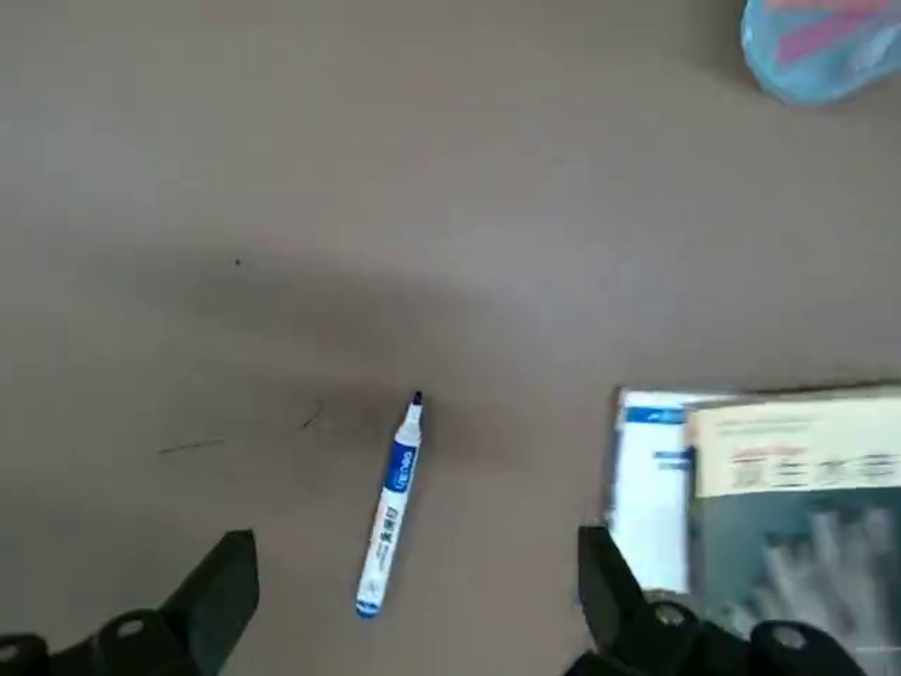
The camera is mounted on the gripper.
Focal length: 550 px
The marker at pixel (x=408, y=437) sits 15.5 centimeters from the gripper's fingertips.
